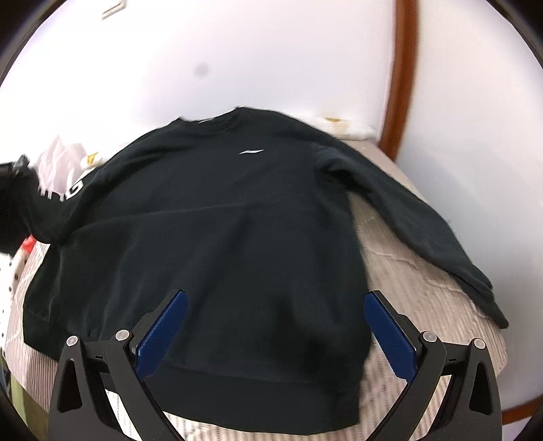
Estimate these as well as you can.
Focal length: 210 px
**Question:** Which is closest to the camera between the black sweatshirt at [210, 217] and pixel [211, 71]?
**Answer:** The black sweatshirt at [210, 217]

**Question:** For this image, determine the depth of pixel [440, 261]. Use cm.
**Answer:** 22.5 centimetres

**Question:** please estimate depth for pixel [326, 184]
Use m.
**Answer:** 0.323 metres

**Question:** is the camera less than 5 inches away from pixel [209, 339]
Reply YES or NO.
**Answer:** NO

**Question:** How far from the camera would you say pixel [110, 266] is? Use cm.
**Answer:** 21.2 centimetres

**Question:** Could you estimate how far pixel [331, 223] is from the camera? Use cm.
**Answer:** 26.6 centimetres

